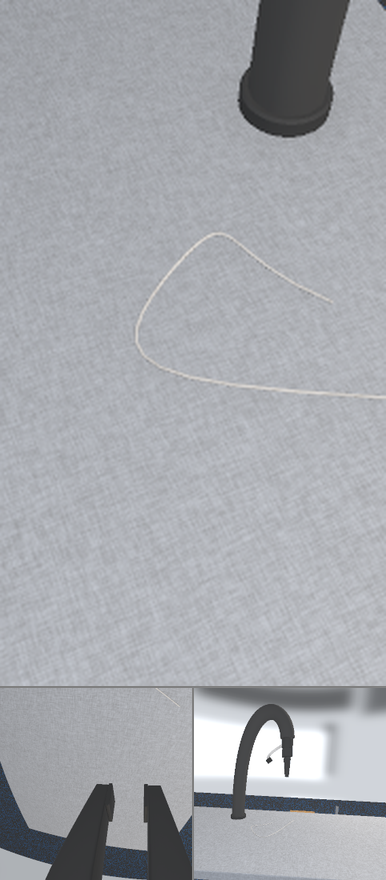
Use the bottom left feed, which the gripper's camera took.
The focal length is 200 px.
Input: Does the surface at [69, 781] appear closer to the camera than the surface at [135, 839] in this picture?
Output: yes
Input: Depth ordering question: the surface at [32, 738] in front of the surface at [71, 717] relative to the camera?
Output: no
Input: The surface at [162, 697] — depth?
Output: 0.316 m
Input: Depth ordering question: the surface at [136, 819] in front of the surface at [47, 758] relative to the camera?
Output: no
